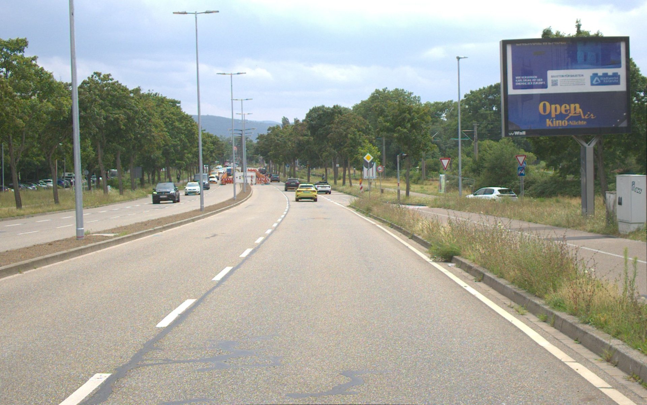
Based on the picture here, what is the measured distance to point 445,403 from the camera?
7883 mm

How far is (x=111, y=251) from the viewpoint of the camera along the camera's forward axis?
948 inches

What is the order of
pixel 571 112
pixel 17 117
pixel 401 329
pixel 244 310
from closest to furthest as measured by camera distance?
1. pixel 401 329
2. pixel 244 310
3. pixel 571 112
4. pixel 17 117

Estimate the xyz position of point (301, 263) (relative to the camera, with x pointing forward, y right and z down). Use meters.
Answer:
(20.98, -0.35, 1.18)

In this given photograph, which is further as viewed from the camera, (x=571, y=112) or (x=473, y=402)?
(x=571, y=112)

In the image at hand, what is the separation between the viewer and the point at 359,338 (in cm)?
1103

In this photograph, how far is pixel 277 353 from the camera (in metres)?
10.2

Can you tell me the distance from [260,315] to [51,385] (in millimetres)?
4750

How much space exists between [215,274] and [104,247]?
7.33m

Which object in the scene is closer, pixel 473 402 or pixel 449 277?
pixel 473 402

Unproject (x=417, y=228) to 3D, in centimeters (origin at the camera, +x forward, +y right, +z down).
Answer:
(3370, 279, 87)

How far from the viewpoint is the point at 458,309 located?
1366 cm

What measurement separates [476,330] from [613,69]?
23554mm

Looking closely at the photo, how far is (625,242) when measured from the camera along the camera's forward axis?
2352 centimetres

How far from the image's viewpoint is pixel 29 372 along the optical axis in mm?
9082

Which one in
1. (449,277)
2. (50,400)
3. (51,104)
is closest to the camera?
(50,400)

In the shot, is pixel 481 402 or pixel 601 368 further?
pixel 601 368

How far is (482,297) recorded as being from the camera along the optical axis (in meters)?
15.1

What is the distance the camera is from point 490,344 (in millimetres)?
10818

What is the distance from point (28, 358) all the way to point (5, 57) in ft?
219

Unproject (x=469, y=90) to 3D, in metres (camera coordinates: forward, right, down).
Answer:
(65.94, 8.47, -6.10)

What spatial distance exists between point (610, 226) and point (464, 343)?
1824 cm

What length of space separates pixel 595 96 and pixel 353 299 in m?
20.7
